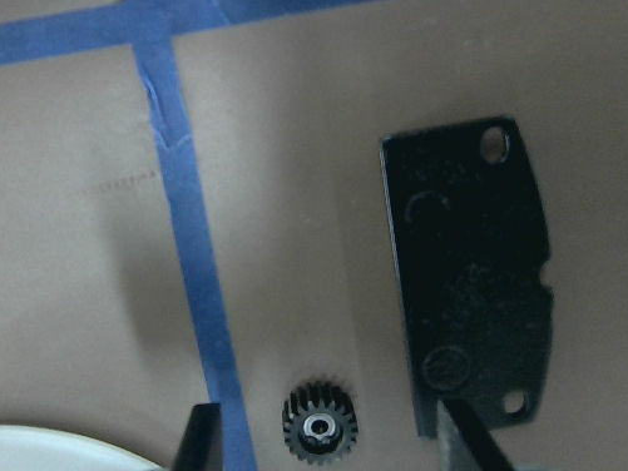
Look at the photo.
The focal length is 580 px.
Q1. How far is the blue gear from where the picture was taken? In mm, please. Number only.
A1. Can't see any blue gear

Q2. From this vantage point, how far off is the point at <227, 39>? In mm, please. Number only.
A2. 147

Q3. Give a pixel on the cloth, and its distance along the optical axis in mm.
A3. Not in this picture

Q4. Find the distance between the point at <604, 149> and the bearing gear at <320, 425>. In mm, please. Number only.
A4. 111

Q5. Tell me how far into the scene the point at <158, 366> sits, measured from the camera. In mm, please. Number only.
A5. 171

